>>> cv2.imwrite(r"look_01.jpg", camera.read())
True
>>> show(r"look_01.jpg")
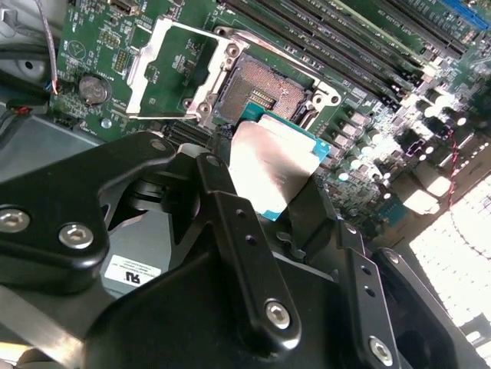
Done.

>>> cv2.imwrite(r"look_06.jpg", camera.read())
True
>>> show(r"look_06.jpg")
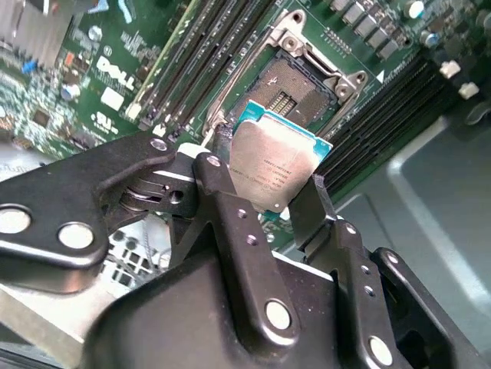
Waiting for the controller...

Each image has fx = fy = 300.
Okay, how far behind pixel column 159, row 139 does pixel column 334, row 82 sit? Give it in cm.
The depth of pixel column 334, row 82 exceeds that of pixel column 159, row 139 by 9.0 centimeters.
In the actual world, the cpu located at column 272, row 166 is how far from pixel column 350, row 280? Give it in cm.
The distance from the cpu located at column 272, row 166 to pixel column 350, row 280 is 7.0 centimeters.
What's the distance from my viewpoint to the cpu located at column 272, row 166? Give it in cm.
The cpu located at column 272, row 166 lies at roughly 14.5 centimeters from the camera.
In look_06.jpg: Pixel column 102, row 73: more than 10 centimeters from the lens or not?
Yes
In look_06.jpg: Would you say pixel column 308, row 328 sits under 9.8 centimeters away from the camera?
Yes
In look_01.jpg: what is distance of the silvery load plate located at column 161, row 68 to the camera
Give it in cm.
From the lens, the silvery load plate located at column 161, row 68 is about 21.7 centimeters away.
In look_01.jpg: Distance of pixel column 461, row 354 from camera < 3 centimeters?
No
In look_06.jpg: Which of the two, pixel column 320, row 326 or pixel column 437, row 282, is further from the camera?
Given pixel column 320, row 326 and pixel column 437, row 282, the farther one from the lens is pixel column 437, row 282.
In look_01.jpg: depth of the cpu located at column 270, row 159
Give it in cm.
Seen from the camera, the cpu located at column 270, row 159 lies at a depth of 14.4 centimeters.
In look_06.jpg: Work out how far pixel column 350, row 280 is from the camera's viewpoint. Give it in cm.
Looking through the camera, pixel column 350, row 280 is about 8.6 centimeters away.
